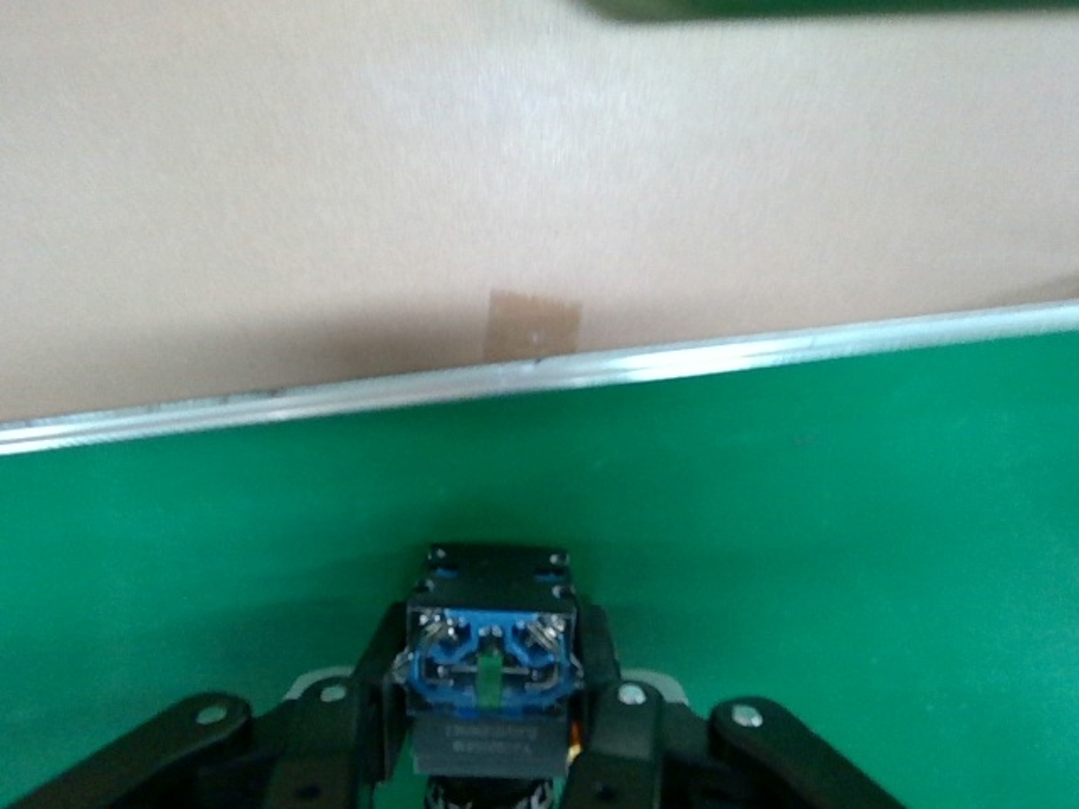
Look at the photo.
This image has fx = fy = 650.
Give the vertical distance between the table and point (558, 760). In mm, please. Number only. 34
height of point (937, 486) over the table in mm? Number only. 0
